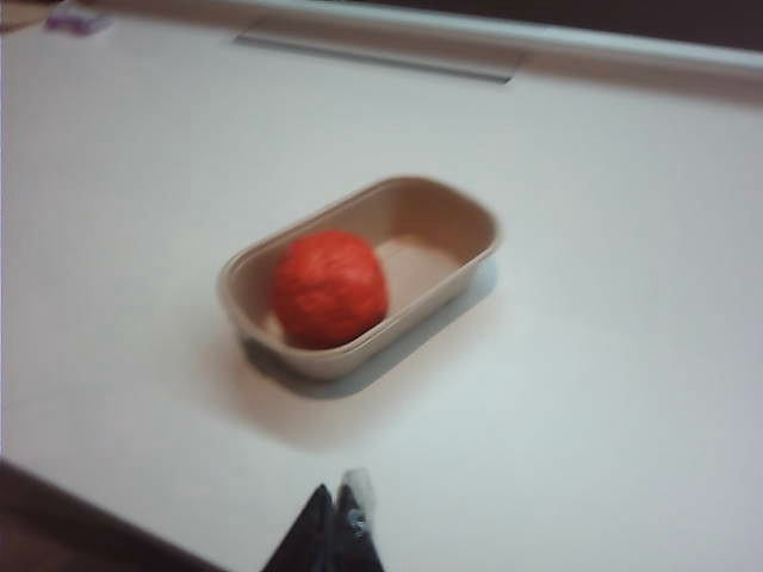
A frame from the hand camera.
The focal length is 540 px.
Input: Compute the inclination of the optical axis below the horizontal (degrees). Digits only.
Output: 45
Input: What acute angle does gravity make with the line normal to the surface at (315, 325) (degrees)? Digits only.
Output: 67
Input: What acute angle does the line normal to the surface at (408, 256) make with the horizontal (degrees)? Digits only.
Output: 90
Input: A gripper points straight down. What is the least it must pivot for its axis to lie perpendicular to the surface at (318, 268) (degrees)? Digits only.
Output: 14
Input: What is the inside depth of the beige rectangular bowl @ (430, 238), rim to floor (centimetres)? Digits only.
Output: 4.6
